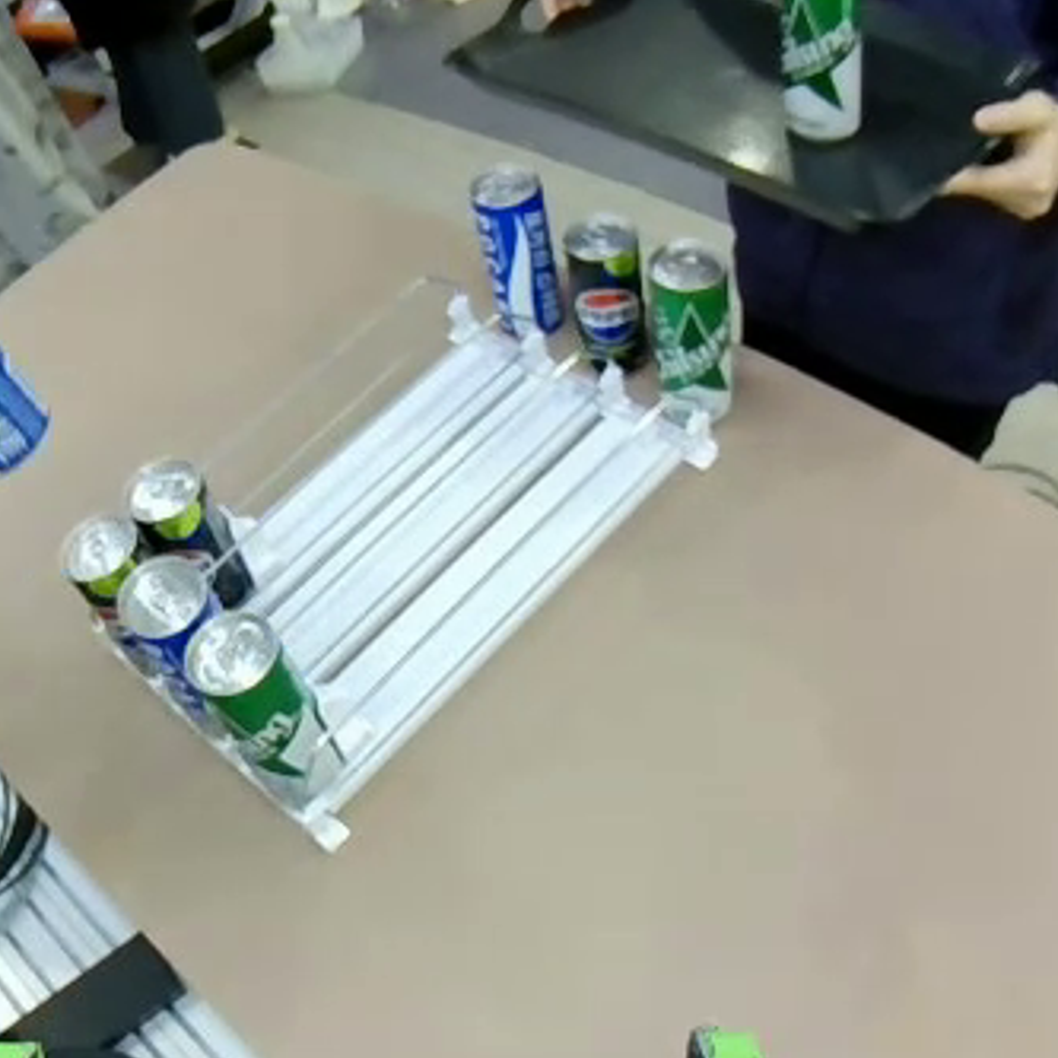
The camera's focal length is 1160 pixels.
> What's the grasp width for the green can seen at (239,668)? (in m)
0.044 metres
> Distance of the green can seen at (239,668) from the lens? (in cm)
59.4 centimetres
